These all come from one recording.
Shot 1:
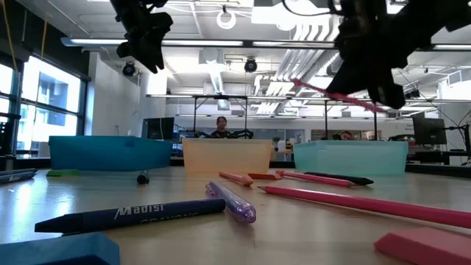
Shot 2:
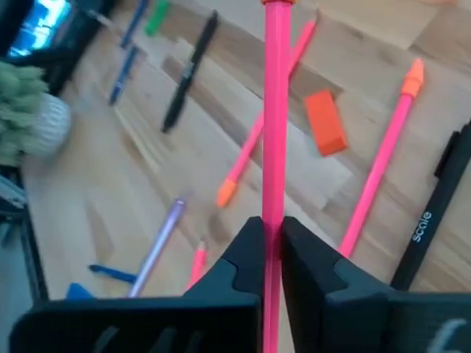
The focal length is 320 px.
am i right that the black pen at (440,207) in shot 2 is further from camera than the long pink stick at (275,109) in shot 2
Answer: yes
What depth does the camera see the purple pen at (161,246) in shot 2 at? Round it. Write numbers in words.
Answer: thirty-one centimetres
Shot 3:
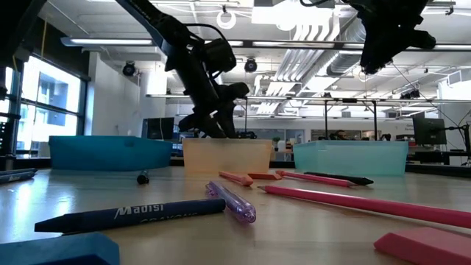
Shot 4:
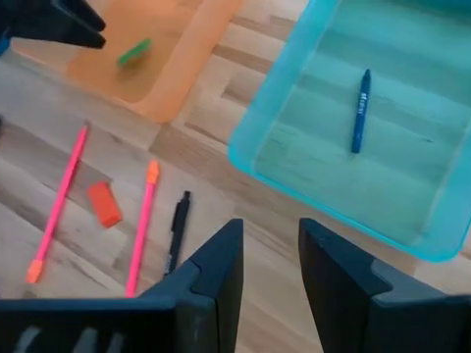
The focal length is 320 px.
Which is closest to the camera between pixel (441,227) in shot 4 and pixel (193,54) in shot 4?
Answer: pixel (441,227) in shot 4
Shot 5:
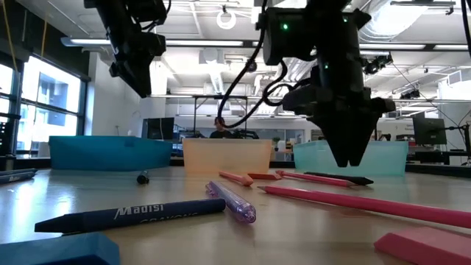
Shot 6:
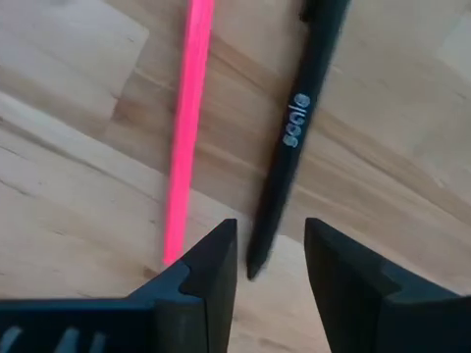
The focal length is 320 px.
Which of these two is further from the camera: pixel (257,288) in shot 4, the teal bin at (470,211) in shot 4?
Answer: pixel (257,288) in shot 4
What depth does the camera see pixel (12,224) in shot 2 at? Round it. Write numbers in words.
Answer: two hundred seventy-five centimetres
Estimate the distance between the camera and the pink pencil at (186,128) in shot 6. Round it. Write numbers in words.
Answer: eleven centimetres
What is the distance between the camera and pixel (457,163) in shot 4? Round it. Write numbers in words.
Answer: twenty-nine centimetres
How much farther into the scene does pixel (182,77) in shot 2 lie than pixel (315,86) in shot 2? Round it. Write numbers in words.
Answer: ten centimetres
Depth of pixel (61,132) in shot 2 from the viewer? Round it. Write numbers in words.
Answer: forty-eight centimetres
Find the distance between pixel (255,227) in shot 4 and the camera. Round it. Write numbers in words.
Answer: thirty-one centimetres
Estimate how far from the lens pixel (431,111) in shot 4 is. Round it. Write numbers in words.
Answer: thirty centimetres
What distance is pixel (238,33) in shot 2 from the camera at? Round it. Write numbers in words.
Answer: thirty-three centimetres
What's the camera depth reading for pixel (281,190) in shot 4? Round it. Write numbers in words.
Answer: thirty-one centimetres
